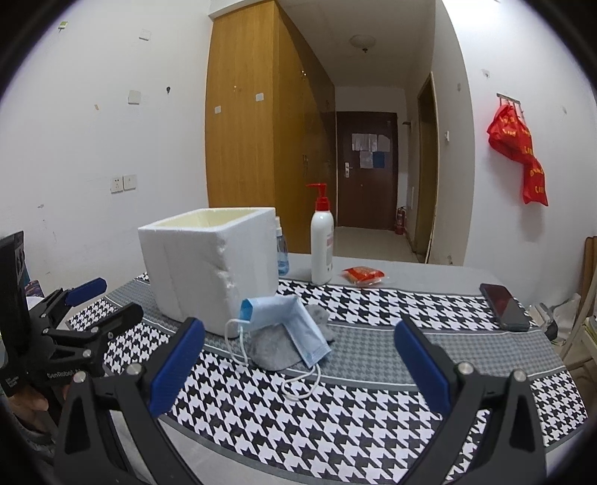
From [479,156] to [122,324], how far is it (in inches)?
60.07

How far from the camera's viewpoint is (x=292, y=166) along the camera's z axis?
1.756 m

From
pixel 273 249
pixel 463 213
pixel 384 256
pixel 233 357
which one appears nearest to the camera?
pixel 233 357

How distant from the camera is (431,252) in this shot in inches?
75.03

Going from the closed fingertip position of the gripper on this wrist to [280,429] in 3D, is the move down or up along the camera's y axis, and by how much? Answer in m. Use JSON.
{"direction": "down", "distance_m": 0.135}

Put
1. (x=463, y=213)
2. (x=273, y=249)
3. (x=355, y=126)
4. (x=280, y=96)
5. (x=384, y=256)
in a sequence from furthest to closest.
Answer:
(x=355, y=126), (x=384, y=256), (x=280, y=96), (x=463, y=213), (x=273, y=249)

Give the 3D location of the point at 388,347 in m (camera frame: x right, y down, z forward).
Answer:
(0.122, 0.128, 0.278)

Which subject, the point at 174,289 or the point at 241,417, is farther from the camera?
the point at 174,289

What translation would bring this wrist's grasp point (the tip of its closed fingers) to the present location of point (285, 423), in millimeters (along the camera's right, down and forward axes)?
(-15, 132, 52)

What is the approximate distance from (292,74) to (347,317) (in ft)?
6.556

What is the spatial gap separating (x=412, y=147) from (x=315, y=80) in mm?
1642

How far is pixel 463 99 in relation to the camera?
0.891 metres

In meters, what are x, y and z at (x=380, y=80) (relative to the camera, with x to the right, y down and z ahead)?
(1.307, -2.790, 2.710)

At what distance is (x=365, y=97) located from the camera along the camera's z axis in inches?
121.79

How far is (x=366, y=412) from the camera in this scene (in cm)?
18.8

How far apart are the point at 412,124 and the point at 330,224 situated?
10.520ft

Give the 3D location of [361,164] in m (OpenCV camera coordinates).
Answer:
(1.045, -1.505, 3.529)

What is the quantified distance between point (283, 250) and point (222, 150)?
137.2 centimetres

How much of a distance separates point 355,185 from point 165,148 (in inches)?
123.47

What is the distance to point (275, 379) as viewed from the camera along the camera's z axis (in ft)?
0.789

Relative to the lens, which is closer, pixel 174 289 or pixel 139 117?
pixel 174 289

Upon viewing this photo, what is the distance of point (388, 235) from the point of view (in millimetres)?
3478

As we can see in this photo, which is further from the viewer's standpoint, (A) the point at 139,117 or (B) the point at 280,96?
(B) the point at 280,96

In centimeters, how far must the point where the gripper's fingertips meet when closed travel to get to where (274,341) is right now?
17.2

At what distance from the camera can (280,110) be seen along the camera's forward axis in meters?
1.409

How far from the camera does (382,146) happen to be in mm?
3309

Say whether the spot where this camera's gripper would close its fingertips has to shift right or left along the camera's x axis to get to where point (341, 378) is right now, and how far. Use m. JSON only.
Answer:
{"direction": "right", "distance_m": 0.050}
